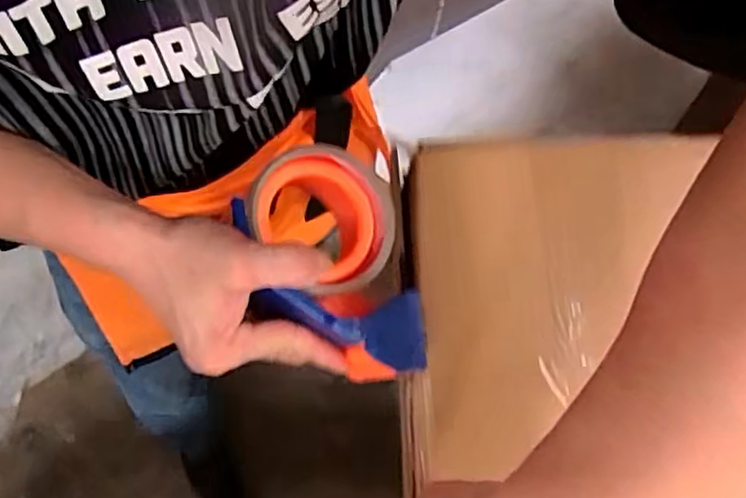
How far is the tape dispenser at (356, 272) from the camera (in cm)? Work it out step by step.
Endpoints: (308, 145), (355, 382)
True span ~ 14.2 cm
Apparent span = sqrt((355 - 308)**2 + (382 - 145)**2) = 242 px
Focal length ~ 640 px
Depth = focal length * true span / apparent span = 640 * 14.2 / 242 = 37.6 cm
